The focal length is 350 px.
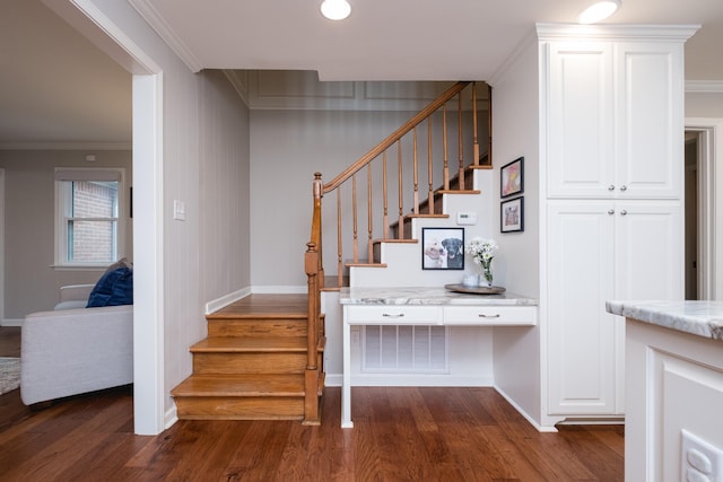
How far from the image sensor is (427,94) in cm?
396

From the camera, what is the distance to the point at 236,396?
2262mm

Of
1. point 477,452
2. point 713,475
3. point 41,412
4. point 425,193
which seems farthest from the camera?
point 425,193

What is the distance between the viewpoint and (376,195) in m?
3.99

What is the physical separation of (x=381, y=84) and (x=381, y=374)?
3.03m

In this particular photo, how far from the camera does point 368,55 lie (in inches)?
97.0

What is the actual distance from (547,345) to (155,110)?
2.73 m

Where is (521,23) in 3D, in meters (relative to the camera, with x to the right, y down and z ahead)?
(0.94, -1.29, 2.10)

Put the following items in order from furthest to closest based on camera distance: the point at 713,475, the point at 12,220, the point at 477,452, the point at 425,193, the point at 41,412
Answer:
the point at 12,220 > the point at 425,193 > the point at 41,412 > the point at 477,452 > the point at 713,475

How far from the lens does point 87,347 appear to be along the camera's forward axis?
8.28ft

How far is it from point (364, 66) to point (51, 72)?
8.74 ft

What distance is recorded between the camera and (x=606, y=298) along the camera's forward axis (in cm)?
214

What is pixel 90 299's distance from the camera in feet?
8.91

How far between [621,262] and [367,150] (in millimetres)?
2636

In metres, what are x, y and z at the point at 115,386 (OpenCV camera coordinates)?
(-1.86, 1.10, 2.69)

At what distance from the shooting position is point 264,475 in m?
1.71

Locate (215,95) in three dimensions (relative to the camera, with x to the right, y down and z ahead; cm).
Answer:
(-123, -123, 299)

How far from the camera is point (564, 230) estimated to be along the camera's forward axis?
2148mm

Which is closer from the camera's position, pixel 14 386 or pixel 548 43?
pixel 548 43

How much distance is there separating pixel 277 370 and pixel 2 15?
2.86 meters

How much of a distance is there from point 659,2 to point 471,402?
268 centimetres

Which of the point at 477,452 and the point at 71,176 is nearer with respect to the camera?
the point at 477,452

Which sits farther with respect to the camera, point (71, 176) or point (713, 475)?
point (71, 176)
